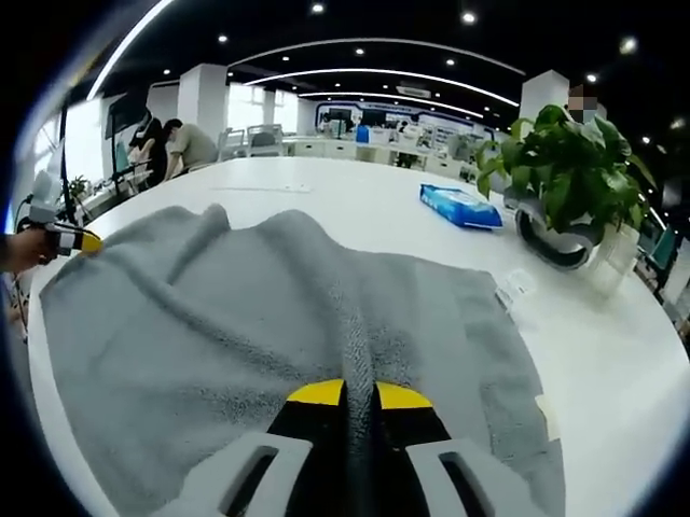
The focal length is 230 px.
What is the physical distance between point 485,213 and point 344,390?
0.381 meters

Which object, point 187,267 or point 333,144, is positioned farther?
point 333,144

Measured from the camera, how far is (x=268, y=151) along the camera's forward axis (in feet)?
7.199

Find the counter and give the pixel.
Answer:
(604, 355)

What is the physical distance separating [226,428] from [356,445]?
6.3 cm

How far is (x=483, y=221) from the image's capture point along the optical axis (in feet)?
1.138

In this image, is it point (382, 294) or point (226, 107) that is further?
point (226, 107)

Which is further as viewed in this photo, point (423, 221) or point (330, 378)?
point (423, 221)

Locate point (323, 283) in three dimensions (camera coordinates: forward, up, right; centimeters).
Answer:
(15.5, -0.6, -2.1)

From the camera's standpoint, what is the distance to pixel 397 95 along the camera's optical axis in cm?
455.7

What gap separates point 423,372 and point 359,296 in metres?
0.065

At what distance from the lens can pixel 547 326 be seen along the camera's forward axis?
0.164 m

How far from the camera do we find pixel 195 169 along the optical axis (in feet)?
4.599

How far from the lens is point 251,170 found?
66.4 cm

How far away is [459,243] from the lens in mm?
295

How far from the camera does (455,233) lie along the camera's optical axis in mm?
327

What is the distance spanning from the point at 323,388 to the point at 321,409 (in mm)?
17

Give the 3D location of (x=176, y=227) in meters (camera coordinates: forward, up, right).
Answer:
(0.215, 0.059, -0.221)
